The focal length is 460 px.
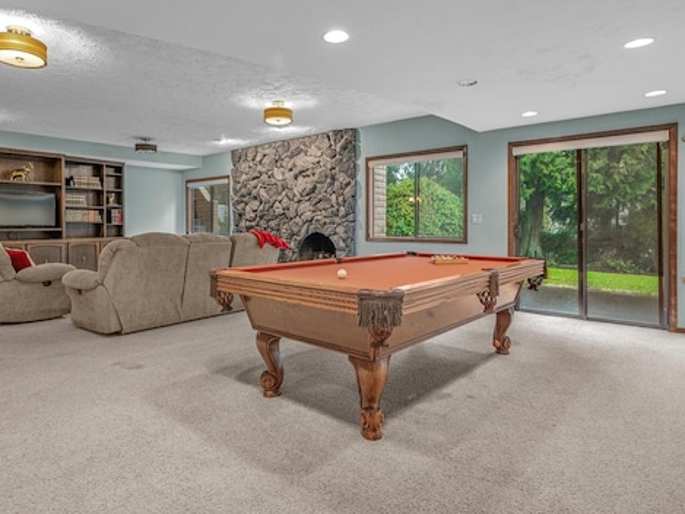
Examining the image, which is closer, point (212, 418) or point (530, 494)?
point (530, 494)

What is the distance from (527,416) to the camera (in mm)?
2567

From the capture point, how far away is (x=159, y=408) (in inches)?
101

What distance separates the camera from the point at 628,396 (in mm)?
2909

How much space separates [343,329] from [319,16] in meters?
1.75

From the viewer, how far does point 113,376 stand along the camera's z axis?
311 centimetres

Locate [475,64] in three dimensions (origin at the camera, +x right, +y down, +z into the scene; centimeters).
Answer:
(97, -141, 346)

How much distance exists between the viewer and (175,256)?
4.45 m

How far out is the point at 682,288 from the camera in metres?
4.69

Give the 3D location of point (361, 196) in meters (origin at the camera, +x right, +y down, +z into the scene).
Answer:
(0.27, -0.90, 6.94)

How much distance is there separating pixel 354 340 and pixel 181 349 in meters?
2.09

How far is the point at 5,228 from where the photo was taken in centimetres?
721

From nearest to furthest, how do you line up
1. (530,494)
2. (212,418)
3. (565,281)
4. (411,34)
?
(530,494)
(212,418)
(411,34)
(565,281)

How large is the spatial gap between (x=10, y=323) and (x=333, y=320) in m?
4.16

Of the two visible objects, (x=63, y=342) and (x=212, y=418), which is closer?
(x=212, y=418)

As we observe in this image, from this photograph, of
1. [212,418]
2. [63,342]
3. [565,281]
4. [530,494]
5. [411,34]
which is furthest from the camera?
[565,281]

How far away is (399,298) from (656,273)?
4271mm

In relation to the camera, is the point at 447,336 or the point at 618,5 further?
the point at 447,336

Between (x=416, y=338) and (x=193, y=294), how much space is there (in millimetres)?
3006

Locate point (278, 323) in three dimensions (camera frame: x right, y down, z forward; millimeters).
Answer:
(-380, 390, 2695)

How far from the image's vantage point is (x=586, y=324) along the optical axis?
501 cm

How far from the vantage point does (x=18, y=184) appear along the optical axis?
24.9 ft

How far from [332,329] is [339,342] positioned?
0.25 ft
